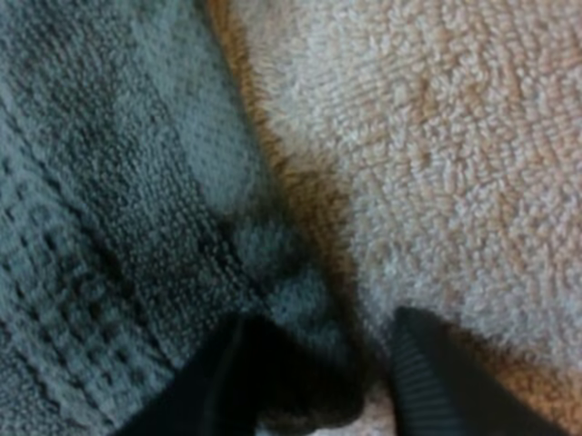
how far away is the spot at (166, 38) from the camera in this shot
Estimated at 4.7 inches.
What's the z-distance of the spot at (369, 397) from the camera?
Approximately 5.0 inches.
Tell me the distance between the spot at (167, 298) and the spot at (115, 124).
approx 1.6 inches
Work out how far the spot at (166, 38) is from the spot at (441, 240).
I get 2.8 inches.
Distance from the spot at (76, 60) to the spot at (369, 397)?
Looks like 4.0 inches.
